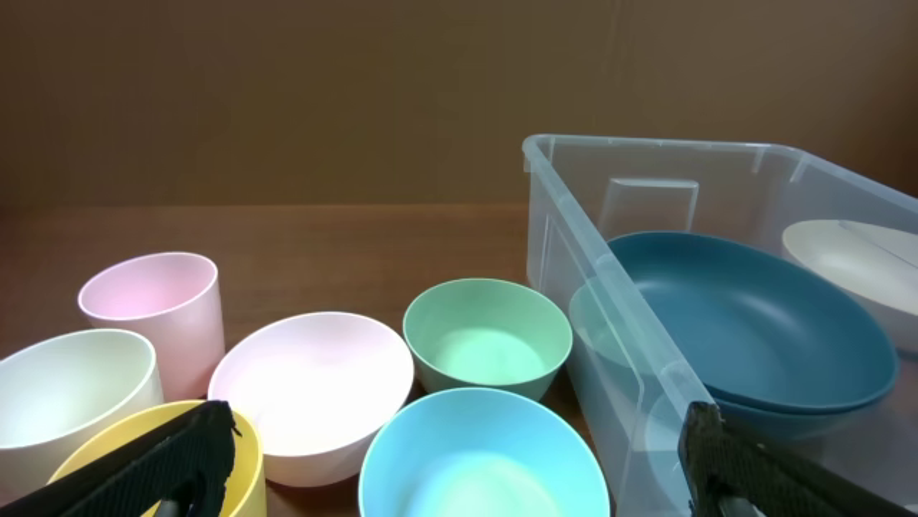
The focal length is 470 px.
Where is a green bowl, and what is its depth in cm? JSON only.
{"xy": [489, 338], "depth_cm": 38.2}
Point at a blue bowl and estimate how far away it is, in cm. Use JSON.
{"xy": [476, 454], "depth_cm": 27.8}
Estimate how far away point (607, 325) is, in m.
0.248
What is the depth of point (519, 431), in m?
0.270
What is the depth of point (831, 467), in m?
0.293
